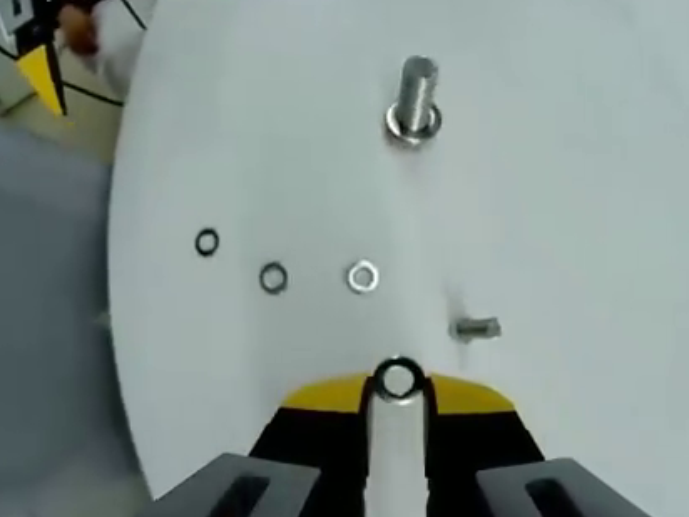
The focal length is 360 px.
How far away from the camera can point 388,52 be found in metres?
0.241

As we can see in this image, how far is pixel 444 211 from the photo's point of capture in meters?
0.211

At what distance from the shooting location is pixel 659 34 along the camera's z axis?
0.229 meters

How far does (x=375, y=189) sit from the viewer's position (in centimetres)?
21.8

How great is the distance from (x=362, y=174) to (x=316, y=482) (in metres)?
0.189

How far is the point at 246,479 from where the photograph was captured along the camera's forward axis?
0.057 m

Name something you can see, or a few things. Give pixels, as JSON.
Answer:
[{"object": "washer", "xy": [380, 382]}]

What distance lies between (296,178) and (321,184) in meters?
0.018

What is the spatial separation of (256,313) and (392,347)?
0.269ft

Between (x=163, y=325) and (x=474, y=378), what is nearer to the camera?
(x=474, y=378)

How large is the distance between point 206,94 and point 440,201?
0.657ft

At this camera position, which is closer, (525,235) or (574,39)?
(525,235)

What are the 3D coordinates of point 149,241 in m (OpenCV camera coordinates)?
(-0.140, -0.009, 0.226)

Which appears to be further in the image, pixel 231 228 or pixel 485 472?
pixel 231 228

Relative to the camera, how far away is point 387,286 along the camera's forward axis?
0.205 m

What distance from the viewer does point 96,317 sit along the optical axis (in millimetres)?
221

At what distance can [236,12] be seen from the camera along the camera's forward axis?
269 mm

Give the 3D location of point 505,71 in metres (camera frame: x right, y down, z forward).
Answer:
(0.125, -0.147, 0.230)
